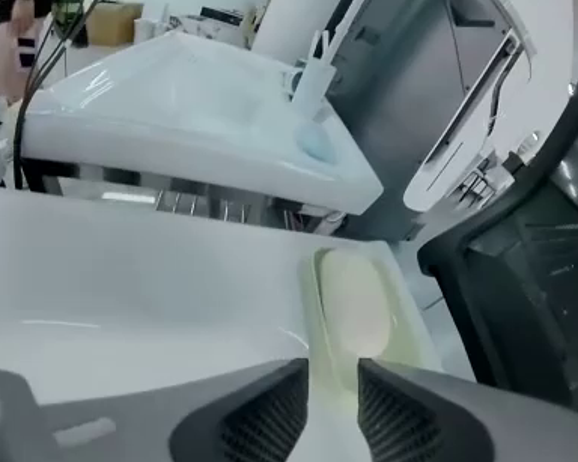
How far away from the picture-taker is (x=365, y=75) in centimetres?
57.2

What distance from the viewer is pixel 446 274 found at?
322 mm

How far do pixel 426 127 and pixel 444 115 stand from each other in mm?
73

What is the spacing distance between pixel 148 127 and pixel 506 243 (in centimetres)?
50.8

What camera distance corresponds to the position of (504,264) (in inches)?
10.29

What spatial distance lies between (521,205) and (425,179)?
1.774ft

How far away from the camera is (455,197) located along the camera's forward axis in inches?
99.91

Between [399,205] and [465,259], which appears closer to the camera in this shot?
[465,259]

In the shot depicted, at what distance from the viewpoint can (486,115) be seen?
57.8cm

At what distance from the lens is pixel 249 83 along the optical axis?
475mm

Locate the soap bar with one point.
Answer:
(354, 301)

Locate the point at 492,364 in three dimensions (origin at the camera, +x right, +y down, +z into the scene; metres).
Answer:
(0.282, 0.190, 0.209)

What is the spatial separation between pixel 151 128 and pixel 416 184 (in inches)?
33.08

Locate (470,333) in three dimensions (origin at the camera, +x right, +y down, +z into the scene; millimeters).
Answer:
(270, 155, 255)

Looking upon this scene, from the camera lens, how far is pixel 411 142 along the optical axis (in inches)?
26.15

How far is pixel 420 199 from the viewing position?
2.755 feet

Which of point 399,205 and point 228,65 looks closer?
point 228,65

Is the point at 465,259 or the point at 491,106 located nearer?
the point at 465,259
